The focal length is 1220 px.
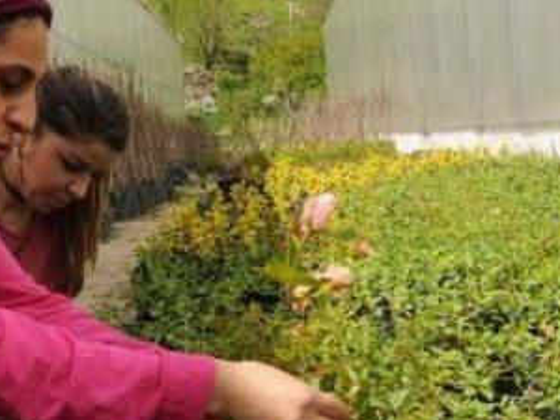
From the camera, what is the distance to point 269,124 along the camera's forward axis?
21.2 meters

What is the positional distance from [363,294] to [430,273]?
29 centimetres

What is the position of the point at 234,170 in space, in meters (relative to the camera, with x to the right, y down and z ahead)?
(-0.48, -0.41, 12.73)

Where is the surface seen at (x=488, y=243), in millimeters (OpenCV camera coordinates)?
(714, 116, 4256)

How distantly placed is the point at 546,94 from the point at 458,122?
430cm

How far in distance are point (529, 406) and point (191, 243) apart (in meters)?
3.18

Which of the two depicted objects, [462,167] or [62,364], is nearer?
[62,364]

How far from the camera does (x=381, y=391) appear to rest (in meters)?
2.05

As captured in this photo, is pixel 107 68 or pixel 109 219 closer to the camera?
pixel 109 219

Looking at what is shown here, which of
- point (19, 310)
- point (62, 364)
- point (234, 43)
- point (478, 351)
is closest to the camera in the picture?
point (62, 364)

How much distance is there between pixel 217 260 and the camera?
4936 mm

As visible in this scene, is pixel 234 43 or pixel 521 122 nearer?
pixel 521 122

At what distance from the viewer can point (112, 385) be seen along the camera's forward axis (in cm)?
150

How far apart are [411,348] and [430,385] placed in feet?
0.64

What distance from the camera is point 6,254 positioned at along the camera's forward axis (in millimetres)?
2115

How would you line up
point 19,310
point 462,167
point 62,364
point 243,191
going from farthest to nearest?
point 462,167, point 243,191, point 19,310, point 62,364

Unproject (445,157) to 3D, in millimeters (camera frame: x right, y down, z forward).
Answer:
(1516, -481, 11367)

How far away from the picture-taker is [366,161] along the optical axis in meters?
11.6

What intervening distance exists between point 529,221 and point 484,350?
2.44 m

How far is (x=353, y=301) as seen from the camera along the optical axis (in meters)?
3.40

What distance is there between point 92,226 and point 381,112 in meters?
18.0

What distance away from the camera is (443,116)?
15.9m

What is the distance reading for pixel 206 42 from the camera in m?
52.5
